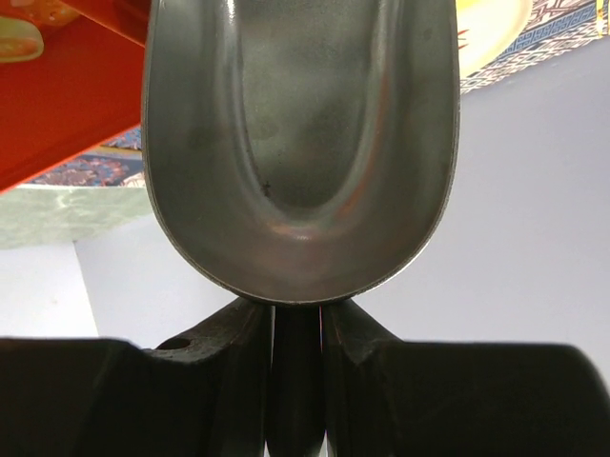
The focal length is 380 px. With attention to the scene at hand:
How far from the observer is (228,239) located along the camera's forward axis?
0.361 ft

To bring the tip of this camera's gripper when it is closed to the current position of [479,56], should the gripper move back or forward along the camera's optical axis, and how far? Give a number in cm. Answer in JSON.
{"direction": "forward", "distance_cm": 17.0}

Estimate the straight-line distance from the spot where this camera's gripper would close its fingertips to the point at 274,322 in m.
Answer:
0.04

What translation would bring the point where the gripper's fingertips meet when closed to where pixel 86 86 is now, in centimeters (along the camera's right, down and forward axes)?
(-9.3, -7.9, 1.1)

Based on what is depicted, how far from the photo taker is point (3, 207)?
1.274 feet

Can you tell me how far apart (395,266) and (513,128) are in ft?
1.41

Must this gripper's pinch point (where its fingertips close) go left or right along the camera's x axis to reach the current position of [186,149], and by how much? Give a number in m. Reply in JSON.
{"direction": "left", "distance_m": 0.031}

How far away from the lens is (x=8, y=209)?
40.4 cm

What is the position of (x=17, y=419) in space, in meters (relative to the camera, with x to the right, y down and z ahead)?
(-0.024, 0.016, 0.030)

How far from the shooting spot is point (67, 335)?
27.26 inches

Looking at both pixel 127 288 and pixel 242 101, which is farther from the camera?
pixel 127 288

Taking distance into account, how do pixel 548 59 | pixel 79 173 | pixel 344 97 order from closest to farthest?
pixel 344 97 → pixel 79 173 → pixel 548 59

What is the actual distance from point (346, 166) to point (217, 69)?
0.161ft

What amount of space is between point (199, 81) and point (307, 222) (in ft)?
0.17

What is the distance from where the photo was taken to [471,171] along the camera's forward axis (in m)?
0.47

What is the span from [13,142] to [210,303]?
0.50 meters

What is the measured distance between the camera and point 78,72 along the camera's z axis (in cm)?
16.1

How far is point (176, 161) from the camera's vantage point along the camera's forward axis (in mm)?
106

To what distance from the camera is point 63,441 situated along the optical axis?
29mm

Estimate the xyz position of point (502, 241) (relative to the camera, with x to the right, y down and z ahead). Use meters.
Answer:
(0.235, 0.018, 0.459)

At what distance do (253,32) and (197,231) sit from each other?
0.06 metres

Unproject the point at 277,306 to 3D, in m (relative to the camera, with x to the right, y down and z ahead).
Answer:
(-0.009, 0.022, 0.102)

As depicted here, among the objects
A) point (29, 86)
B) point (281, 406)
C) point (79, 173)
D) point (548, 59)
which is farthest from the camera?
point (548, 59)

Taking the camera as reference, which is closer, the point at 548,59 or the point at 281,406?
the point at 281,406

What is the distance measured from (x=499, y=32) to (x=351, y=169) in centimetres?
24.5

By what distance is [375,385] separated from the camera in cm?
3.1

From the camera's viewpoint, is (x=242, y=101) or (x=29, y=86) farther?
(x=29, y=86)
